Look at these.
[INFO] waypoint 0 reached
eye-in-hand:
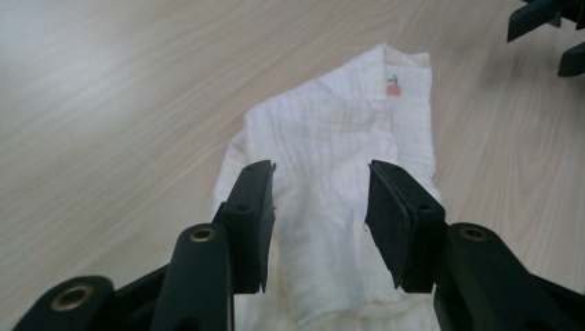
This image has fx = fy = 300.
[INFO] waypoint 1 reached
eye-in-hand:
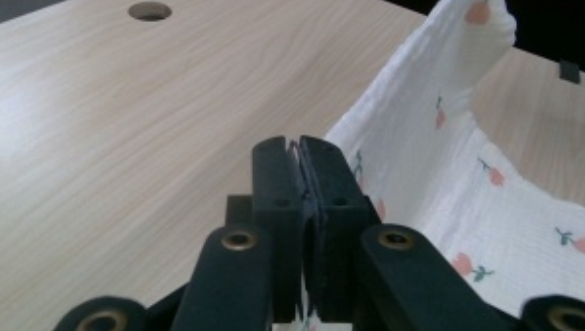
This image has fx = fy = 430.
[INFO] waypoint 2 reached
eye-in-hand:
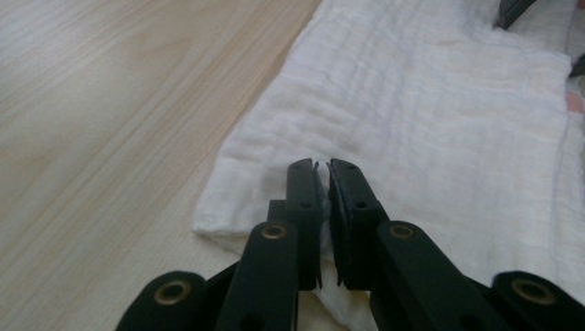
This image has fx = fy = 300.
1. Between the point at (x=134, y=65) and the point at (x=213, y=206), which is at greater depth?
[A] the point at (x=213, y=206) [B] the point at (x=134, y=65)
B
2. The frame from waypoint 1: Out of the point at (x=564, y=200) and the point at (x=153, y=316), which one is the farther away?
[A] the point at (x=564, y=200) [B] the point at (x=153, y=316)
A
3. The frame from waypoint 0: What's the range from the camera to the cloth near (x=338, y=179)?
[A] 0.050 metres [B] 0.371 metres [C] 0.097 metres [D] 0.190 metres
D
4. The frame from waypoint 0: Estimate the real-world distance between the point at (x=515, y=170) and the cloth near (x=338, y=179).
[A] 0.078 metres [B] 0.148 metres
B
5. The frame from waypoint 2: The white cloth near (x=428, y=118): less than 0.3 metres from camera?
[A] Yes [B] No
A
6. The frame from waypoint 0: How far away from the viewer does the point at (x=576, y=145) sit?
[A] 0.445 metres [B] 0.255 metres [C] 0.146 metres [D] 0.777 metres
B
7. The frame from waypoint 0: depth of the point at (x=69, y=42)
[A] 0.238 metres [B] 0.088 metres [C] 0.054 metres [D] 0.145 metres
A
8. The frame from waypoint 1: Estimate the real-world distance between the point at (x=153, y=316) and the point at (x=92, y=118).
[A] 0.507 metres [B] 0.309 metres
B
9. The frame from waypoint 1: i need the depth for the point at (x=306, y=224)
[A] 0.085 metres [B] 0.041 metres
A
